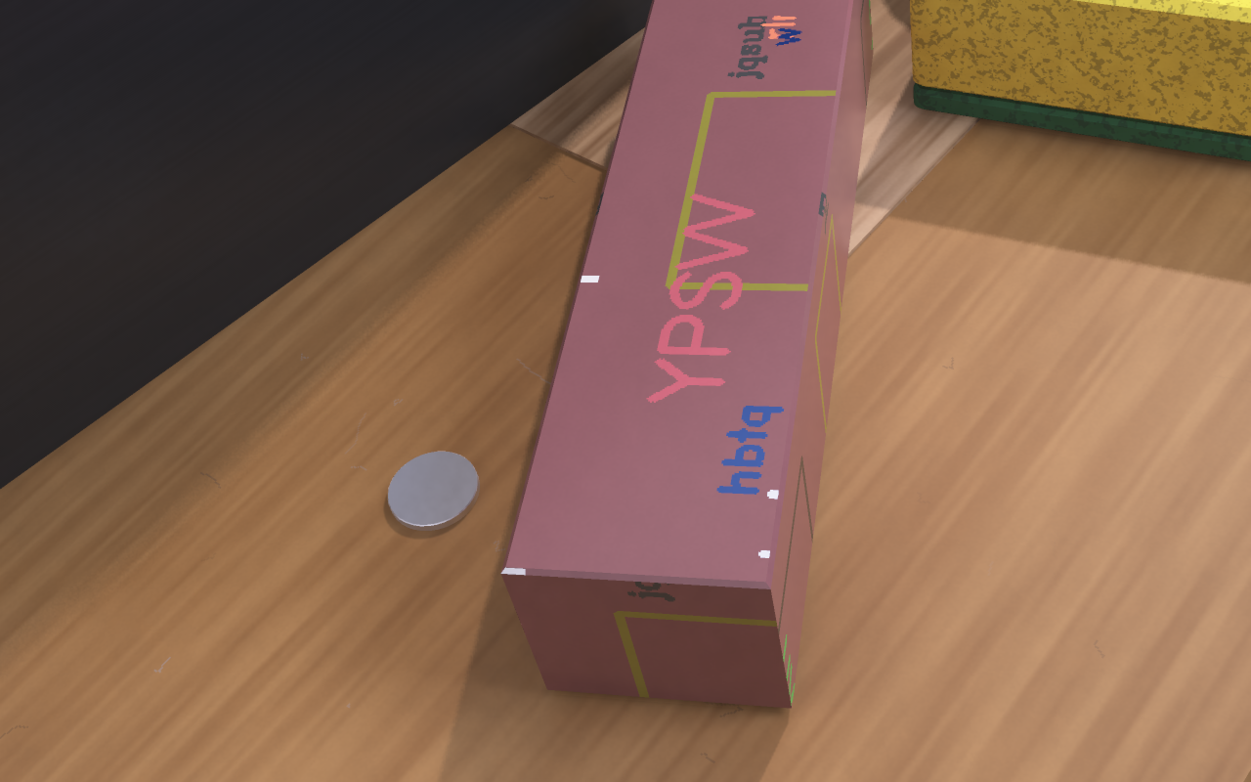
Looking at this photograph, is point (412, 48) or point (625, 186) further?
point (412, 48)

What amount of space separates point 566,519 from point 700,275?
57 mm

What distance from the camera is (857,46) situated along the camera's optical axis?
1.155 ft

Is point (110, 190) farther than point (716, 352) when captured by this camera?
Yes

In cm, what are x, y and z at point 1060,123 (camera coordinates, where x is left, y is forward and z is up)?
(-9.6, 35.8, 5.9)

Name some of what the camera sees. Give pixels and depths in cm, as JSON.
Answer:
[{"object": "box", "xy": [699, 363], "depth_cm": 28.2}]

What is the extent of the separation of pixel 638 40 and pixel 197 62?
0.404 feet

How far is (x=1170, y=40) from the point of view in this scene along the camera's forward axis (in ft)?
1.081

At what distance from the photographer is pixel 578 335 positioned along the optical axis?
0.291 m

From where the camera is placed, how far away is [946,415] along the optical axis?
1.037 feet

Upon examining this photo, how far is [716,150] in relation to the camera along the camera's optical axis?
0.317 metres

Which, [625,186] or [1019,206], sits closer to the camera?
[625,186]

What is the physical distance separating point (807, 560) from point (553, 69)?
157mm

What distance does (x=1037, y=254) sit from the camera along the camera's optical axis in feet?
1.113

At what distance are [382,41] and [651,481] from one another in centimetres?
13.9

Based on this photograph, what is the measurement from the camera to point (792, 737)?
27.7 centimetres

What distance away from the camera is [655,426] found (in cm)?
27.4

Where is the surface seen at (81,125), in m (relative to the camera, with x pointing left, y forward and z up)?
(0.105, 0.314, 0.051)
